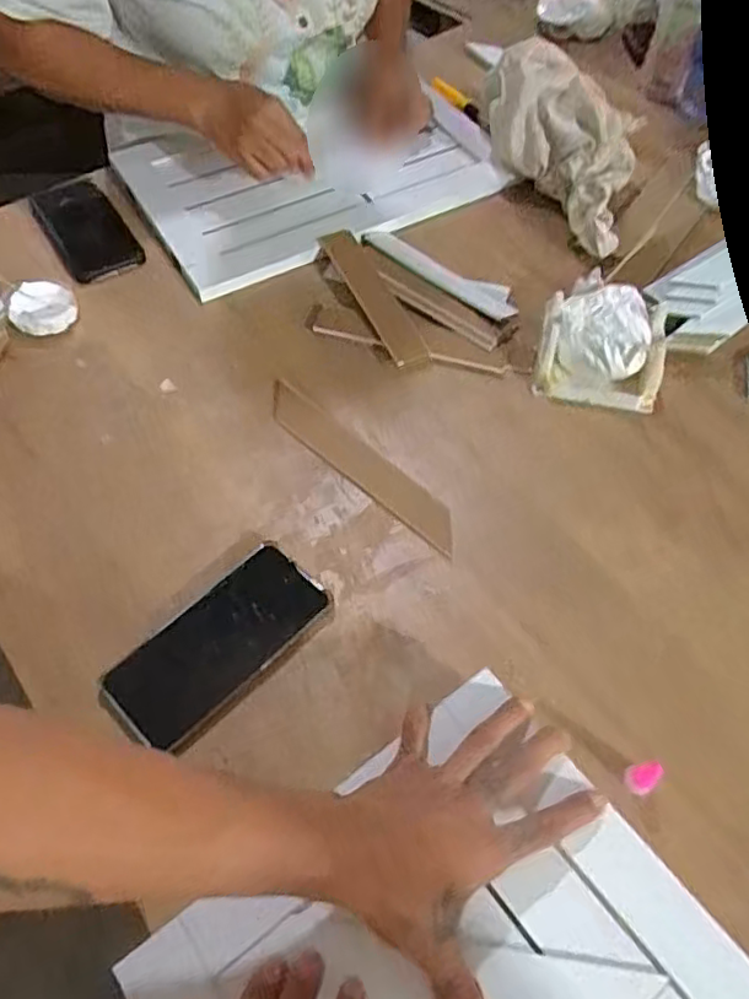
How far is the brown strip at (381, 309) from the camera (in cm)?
73.5
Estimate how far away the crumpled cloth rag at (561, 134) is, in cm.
78.2
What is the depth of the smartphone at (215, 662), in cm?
52.3
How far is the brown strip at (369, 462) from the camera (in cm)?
62.9
